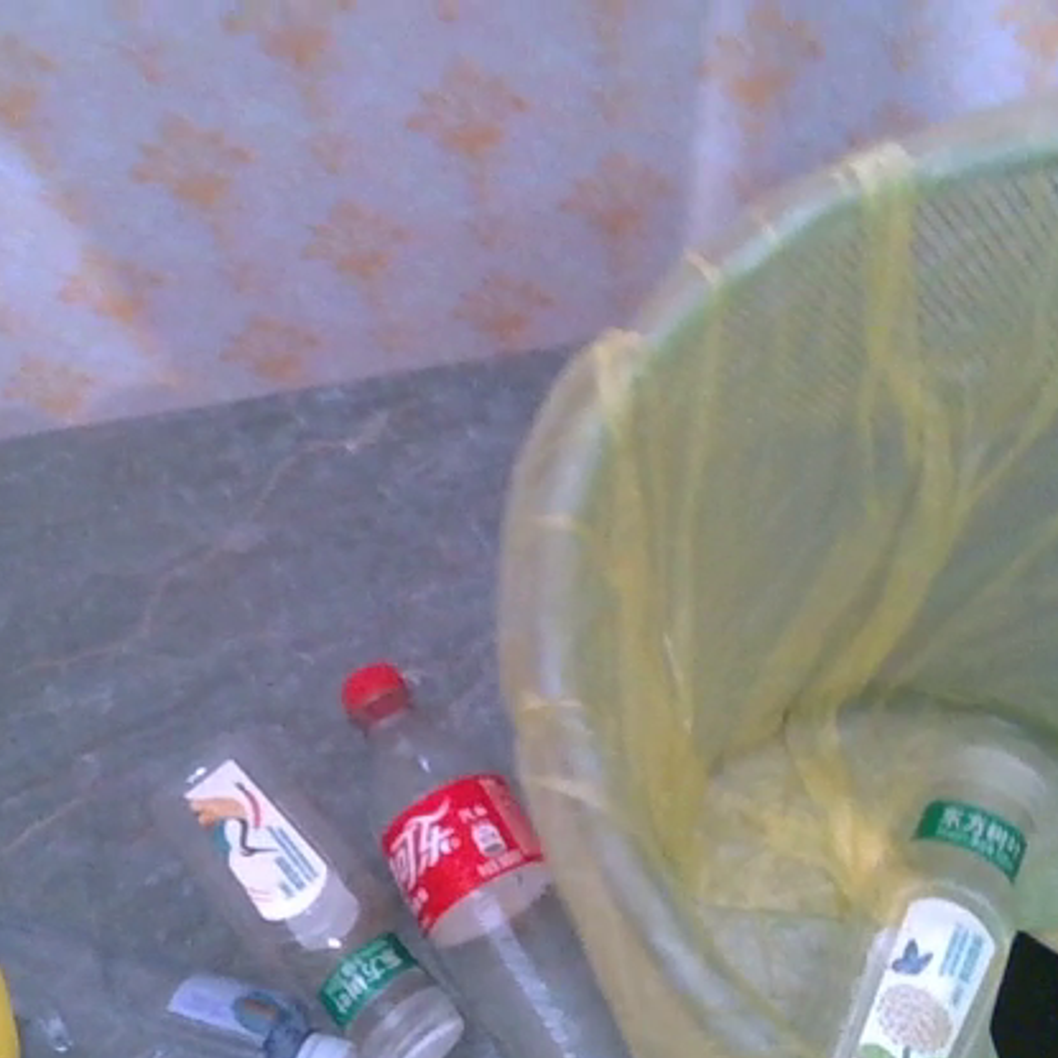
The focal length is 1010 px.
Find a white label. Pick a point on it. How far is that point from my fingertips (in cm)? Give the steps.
Where the fingertips would meet: at (500, 985), depth ≈ 9.4 cm
White label: at (281, 873), depth ≈ 41.2 cm
Forward = object depth − fingertip depth = 41.2 − 9.4 = 31.8 cm
Right of the fingertips ≈ -8.6 cm
Down from the fingertips ≈ 7.2 cm
Straight-line distance = √(forward² + right² + down²) = √(31.8² + (-8.6)² + 7.2²) = 33.7 cm
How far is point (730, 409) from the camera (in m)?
0.278
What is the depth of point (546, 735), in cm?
17.8
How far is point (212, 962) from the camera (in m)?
0.455
